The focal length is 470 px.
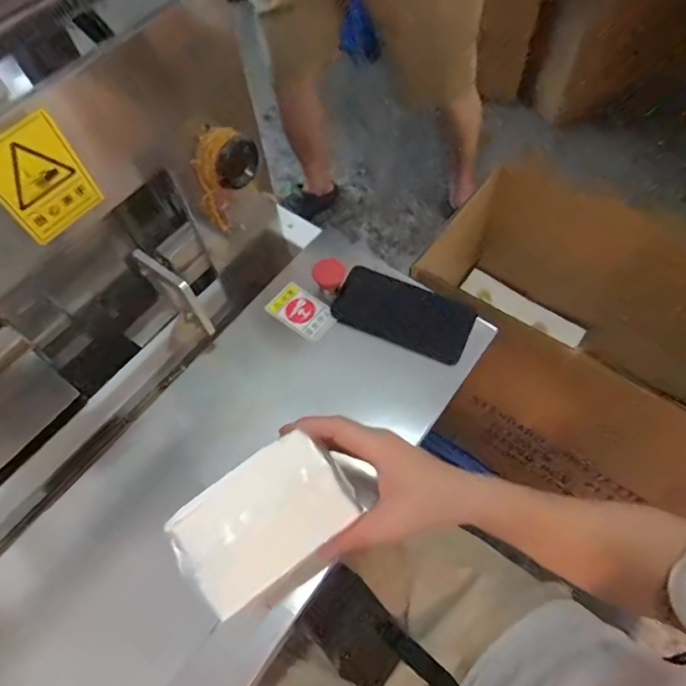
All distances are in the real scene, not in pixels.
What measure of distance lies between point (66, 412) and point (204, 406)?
0.23 m

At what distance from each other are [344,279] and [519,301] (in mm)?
499

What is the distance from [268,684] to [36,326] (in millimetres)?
529

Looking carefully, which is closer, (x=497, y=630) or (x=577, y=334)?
(x=497, y=630)

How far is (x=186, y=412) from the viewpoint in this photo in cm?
71.0

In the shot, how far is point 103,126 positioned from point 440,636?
789 millimetres

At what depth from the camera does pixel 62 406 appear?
0.49 m

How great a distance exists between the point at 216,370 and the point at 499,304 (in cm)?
55.8

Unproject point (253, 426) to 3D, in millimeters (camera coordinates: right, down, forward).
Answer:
(-138, 127, 726)

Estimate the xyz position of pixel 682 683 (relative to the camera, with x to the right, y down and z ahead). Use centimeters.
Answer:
(22.6, 22.6, 31.6)

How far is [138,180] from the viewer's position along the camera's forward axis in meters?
0.66

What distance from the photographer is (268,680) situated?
576mm

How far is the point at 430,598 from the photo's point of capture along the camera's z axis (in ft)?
2.04

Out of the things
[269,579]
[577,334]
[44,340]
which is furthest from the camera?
[577,334]

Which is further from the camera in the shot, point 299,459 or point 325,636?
point 325,636

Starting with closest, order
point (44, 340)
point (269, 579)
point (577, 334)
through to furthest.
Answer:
point (269, 579) < point (44, 340) < point (577, 334)

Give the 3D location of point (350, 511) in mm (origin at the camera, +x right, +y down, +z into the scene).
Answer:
(5, 119, 334)

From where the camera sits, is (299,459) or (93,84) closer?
(299,459)

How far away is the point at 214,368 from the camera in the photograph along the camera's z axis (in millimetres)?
705

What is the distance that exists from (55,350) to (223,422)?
0.25 metres

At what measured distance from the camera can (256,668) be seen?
43.4 centimetres

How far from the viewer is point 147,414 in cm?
69.8

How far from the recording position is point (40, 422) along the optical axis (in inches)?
18.96
